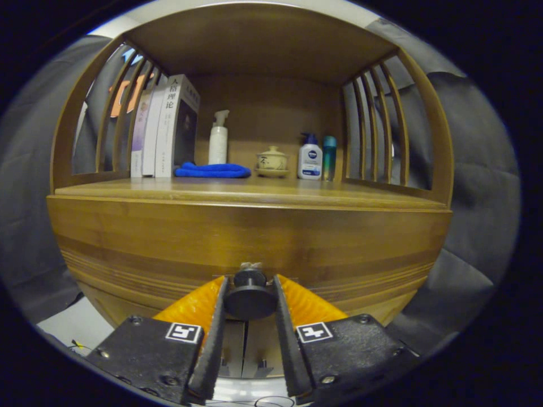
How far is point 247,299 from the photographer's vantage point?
4.29 inches

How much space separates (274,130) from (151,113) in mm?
333

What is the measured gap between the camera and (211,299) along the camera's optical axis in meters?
0.105

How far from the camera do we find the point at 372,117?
1.069 ft

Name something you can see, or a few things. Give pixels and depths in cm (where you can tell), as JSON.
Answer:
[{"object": "countertop", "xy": [248, 192]}, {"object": "cabinet", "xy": [429, 186]}, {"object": "drawer", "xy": [248, 248], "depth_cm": 14.6}, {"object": "black knob", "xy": [250, 298], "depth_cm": 10.9}]

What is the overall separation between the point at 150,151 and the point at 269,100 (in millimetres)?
372

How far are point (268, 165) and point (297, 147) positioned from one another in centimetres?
13.6

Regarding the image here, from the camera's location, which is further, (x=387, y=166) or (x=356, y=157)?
(x=356, y=157)

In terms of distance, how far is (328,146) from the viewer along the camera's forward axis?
1.517 ft

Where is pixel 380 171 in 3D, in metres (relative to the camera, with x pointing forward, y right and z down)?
(0.338, 0.240, -0.079)

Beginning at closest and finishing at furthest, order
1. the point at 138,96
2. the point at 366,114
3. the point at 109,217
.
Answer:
1. the point at 109,217
2. the point at 138,96
3. the point at 366,114

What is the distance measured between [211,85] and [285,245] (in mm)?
577

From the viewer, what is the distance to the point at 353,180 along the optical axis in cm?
44.0

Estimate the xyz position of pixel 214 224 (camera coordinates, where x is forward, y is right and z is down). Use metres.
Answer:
(0.138, -0.044, 0.019)

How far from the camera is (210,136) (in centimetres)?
43.9

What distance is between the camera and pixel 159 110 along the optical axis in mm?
289

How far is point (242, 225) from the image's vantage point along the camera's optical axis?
0.464 ft

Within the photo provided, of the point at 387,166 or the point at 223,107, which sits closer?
the point at 387,166
